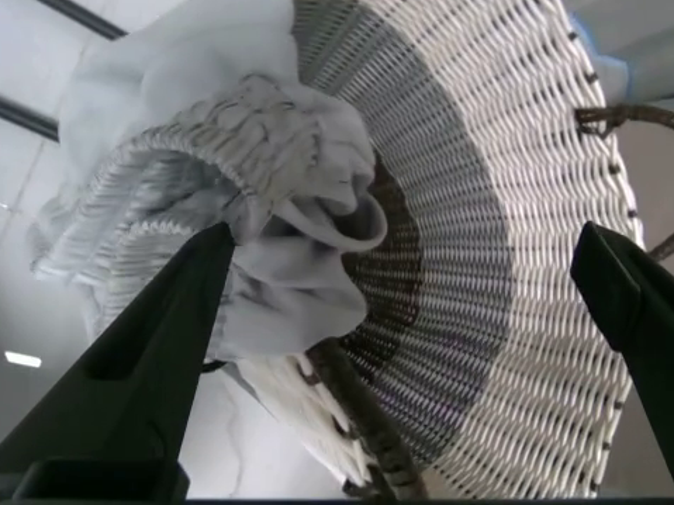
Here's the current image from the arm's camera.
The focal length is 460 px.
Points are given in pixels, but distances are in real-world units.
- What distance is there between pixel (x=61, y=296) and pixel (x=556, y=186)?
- Approx. 0.562 metres
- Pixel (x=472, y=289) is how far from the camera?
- Approx. 0.536 metres
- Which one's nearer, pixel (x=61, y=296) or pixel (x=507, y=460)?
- Pixel (x=507, y=460)
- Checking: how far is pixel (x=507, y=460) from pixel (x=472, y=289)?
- Approx. 0.194 metres
